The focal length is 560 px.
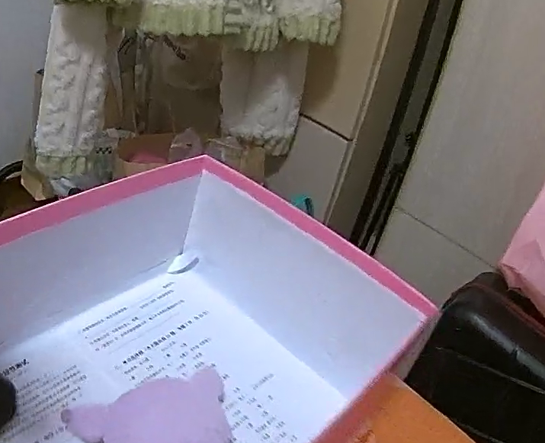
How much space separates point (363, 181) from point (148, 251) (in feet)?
3.135

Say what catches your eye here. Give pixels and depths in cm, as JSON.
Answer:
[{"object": "box", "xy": [342, 261], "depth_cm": 37.6}, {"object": "black suitcase", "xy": [517, 391], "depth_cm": 78.9}]

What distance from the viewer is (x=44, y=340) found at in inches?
14.29

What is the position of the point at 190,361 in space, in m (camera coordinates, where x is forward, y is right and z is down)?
(0.390, -0.057, 0.099)

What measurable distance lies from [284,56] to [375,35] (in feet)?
0.644

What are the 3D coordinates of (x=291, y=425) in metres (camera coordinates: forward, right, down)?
(0.369, 0.016, 0.136)

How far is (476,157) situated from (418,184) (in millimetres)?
130

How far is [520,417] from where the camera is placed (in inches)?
31.09

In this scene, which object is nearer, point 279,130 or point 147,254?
point 147,254

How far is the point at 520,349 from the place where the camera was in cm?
79.9

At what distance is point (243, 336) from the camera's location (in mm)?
425

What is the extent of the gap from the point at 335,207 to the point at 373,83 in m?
0.301

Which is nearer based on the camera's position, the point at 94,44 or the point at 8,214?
the point at 94,44

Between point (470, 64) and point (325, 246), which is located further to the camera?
point (470, 64)

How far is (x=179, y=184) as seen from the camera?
41.4 cm

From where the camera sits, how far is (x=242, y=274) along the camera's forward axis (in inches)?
17.12

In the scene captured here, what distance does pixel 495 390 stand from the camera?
0.812 meters

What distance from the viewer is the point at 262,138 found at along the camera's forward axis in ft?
4.131
